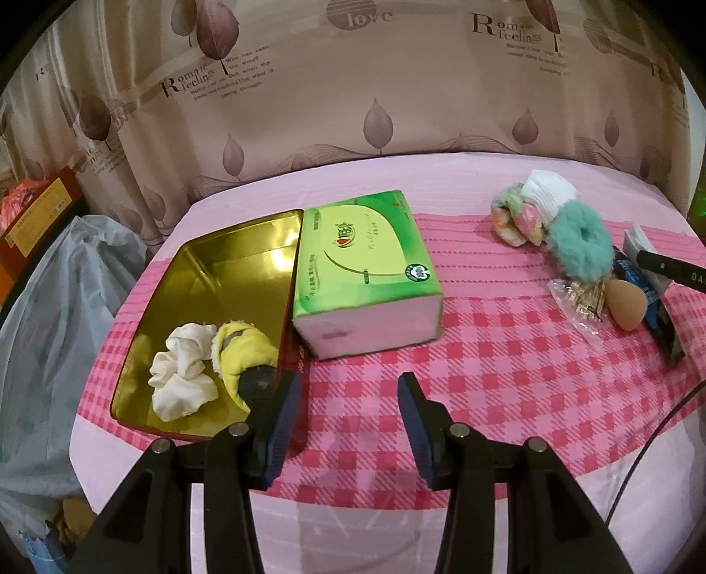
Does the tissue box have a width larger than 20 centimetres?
No

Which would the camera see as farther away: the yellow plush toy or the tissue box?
The yellow plush toy

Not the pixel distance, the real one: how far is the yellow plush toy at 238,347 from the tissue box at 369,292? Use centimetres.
10.5 centimetres

